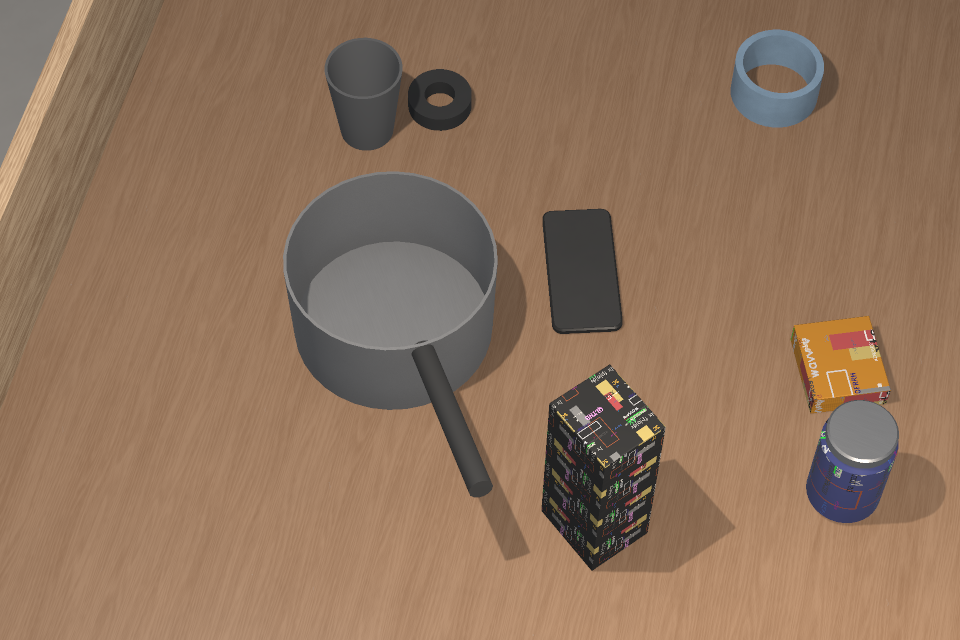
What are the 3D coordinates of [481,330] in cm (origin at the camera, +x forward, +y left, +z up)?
(199.4, -0.1, -1.0)

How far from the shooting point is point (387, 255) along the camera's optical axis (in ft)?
6.939

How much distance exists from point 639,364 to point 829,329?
0.609 ft

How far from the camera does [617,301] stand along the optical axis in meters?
2.084

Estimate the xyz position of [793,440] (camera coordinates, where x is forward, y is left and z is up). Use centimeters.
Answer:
(201.3, -29.7, -11.4)

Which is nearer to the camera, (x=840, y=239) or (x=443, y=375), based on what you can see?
(x=443, y=375)

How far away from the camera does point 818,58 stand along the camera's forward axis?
7.206 ft

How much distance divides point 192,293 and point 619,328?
421mm

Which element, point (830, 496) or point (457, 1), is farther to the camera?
point (457, 1)

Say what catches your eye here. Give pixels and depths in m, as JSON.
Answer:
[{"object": "box", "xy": [601, 466], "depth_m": 1.773}, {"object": "jar", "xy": [852, 461], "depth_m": 1.869}]

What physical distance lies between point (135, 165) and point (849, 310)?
0.736 m

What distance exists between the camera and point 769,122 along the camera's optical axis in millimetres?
2203

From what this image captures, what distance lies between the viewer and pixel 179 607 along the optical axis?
191.6 cm

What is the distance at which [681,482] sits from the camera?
1.988 meters

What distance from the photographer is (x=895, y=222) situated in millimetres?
2147

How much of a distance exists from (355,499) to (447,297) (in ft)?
0.774

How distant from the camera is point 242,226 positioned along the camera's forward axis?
7.010ft

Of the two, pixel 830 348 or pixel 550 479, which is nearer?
pixel 550 479
